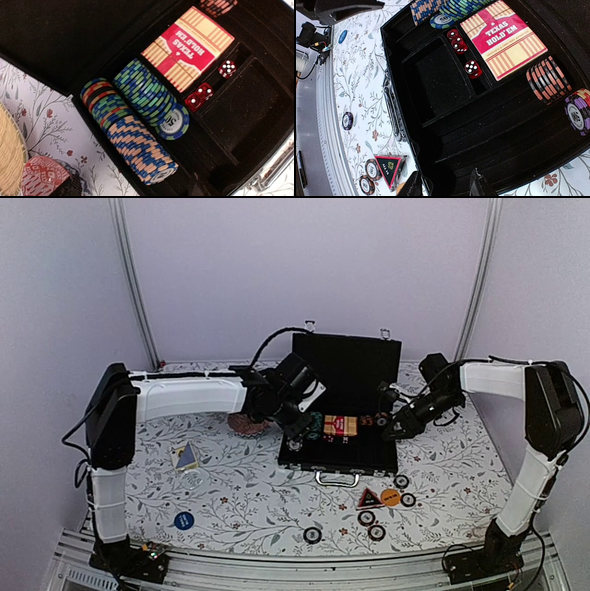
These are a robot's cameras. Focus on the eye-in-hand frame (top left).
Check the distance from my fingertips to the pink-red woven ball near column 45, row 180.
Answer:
19.6 centimeters away.
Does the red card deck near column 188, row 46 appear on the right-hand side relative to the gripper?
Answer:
yes
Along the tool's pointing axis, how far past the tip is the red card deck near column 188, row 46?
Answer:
Approximately 12.2 centimeters.
